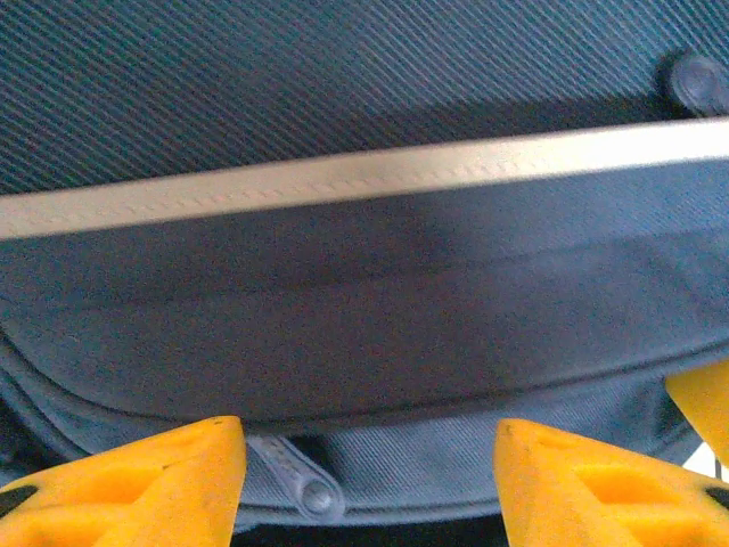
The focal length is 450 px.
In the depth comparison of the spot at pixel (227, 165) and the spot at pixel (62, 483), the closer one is the spot at pixel (62, 483).
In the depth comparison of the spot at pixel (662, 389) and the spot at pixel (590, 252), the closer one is the spot at pixel (590, 252).
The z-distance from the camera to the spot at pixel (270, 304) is 105 millimeters.
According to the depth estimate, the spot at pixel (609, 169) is 98 millimeters from the camera.
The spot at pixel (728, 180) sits 106 millimeters from the camera.
